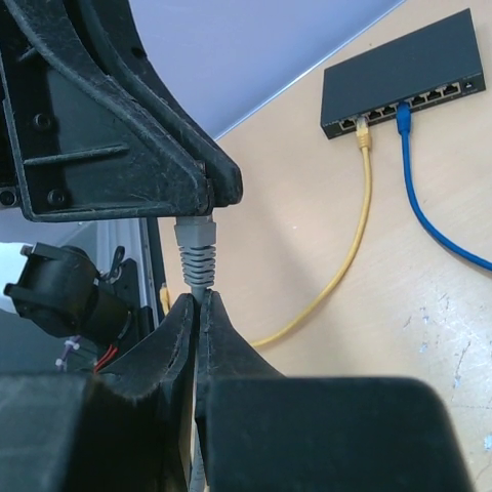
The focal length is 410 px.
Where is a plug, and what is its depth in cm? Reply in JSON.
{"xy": [197, 251], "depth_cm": 13.6}
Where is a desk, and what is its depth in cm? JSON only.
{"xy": [459, 338], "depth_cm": 29.2}
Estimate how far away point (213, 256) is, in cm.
14.0
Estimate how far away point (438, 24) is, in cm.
43.4
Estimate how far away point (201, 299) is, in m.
0.135
